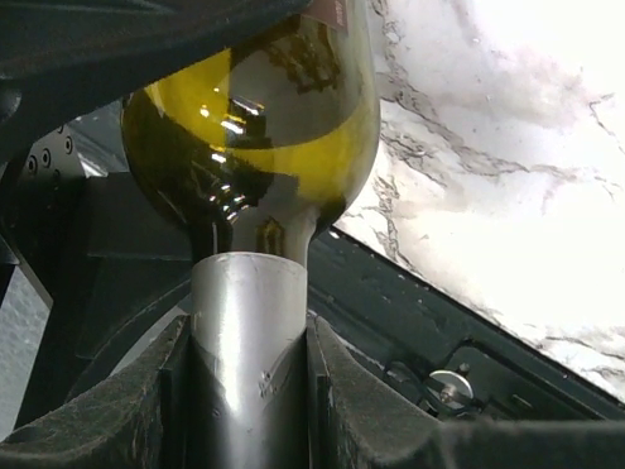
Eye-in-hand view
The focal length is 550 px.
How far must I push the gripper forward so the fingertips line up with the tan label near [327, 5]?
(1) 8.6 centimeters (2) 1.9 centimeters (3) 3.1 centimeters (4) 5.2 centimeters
(4)
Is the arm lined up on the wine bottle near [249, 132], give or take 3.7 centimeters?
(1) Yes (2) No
(2)
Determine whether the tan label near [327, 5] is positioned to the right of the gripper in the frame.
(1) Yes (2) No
(1)
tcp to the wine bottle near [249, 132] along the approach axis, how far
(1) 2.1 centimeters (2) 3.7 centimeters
(1)
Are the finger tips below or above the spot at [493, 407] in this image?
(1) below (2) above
(2)
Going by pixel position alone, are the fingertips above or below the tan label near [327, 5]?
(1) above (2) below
(2)
